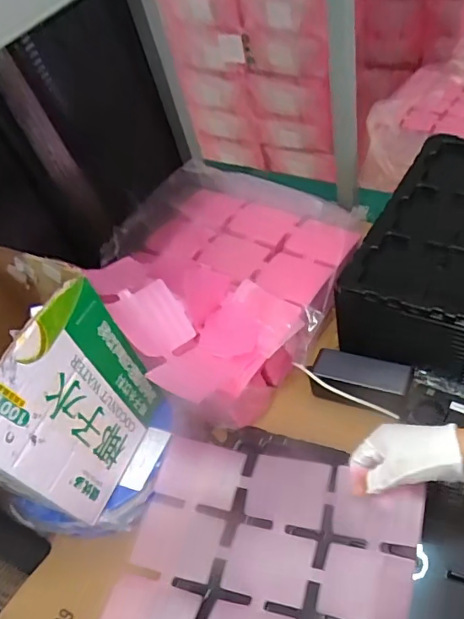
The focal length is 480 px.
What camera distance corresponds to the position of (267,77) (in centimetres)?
212.3

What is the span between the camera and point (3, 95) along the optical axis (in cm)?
75.5

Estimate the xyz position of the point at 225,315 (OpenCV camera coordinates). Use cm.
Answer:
(-0.3, 1.7, 64.9)

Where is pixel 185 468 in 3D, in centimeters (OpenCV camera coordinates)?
(-5.3, 18.6, 53.9)

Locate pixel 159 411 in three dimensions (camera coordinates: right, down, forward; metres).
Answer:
(-0.086, 0.133, 0.600)

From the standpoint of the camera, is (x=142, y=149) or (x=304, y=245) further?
(x=142, y=149)

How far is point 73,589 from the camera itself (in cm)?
54.1

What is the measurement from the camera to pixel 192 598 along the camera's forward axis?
1.477 ft

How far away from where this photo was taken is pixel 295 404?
62.5 centimetres

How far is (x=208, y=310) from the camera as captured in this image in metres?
0.664

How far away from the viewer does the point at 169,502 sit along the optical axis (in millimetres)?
519

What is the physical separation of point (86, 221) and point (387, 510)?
643 millimetres

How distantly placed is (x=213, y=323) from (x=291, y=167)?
183.5 cm

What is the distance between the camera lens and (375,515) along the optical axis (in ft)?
1.416

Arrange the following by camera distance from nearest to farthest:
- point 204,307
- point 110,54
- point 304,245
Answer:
point 204,307, point 304,245, point 110,54

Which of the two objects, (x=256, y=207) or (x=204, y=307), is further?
(x=256, y=207)

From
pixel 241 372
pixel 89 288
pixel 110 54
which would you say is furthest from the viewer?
pixel 110 54

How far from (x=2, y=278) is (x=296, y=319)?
1.078ft

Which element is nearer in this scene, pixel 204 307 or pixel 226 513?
pixel 226 513

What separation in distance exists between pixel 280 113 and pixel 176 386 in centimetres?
184.7

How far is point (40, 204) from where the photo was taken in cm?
79.1

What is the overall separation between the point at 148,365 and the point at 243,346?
0.118 m

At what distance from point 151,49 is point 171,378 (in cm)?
60.4
